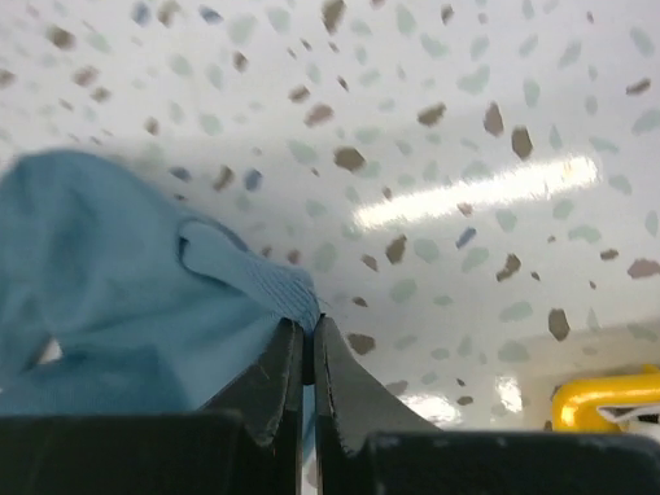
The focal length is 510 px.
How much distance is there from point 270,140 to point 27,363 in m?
0.262

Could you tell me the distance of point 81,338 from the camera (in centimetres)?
35.7

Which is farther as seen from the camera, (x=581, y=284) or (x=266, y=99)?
(x=266, y=99)

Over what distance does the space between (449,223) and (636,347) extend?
0.139m

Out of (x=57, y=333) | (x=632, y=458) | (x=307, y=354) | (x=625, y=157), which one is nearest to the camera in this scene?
(x=632, y=458)

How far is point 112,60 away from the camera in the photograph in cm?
39.2

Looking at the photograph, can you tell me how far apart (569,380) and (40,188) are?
384 millimetres

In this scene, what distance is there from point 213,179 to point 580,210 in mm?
250

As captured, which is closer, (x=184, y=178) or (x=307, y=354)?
(x=307, y=354)

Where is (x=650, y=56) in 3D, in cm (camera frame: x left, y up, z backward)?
(-19.8, 11.8, -32.3)

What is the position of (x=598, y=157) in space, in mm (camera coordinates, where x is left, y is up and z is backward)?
(-169, 57, -327)

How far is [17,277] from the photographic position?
1.241ft

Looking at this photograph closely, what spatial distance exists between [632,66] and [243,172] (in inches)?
10.30

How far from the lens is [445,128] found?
345mm

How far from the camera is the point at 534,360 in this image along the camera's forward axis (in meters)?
0.331

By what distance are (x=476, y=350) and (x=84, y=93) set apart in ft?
1.148

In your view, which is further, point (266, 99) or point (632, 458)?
point (266, 99)

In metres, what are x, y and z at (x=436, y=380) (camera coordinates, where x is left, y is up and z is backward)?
(-0.071, -0.090, -0.343)

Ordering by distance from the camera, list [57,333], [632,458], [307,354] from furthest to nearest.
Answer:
1. [57,333]
2. [307,354]
3. [632,458]

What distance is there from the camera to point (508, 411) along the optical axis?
1.094 feet

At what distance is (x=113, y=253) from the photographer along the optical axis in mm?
331

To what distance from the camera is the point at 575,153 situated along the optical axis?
330 millimetres

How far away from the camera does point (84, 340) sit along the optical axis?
0.356 meters
